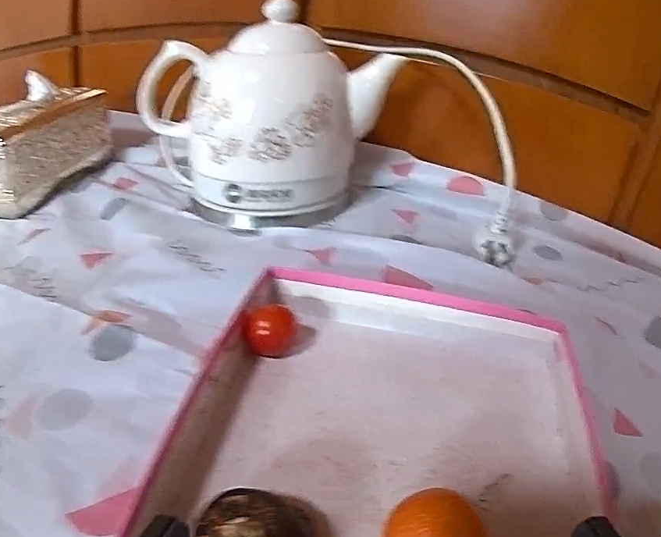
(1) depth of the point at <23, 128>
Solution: About 409 millimeters.
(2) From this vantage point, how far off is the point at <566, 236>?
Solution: About 442 millimeters.
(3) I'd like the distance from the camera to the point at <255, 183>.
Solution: About 388 millimeters.
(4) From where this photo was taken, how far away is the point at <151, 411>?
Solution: About 228 millimeters.
